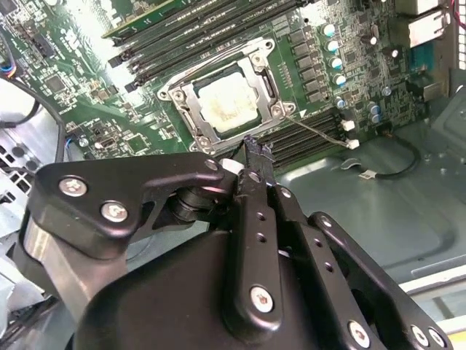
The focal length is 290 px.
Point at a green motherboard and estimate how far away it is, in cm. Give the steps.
Pixel: (128, 69)
Edges: (27, 83), (409, 83)
Apparent span = 409 - 27 = 382 px
True span ≈ 31.7 cm
Distance = focal length * true span / apparent span = 290 * 31.7 / 382 = 24.1 cm
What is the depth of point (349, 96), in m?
0.248
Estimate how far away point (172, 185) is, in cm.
9.5
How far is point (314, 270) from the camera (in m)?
0.079
